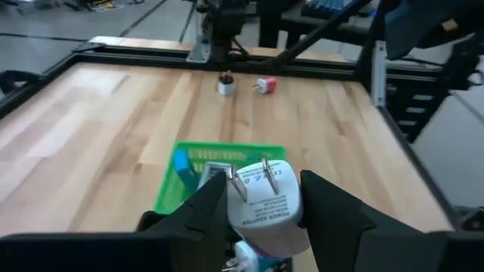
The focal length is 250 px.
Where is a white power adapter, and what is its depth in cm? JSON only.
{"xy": [265, 208], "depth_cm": 9.0}
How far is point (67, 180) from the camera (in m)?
0.345
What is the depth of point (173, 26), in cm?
336.2
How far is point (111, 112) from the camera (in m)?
0.468
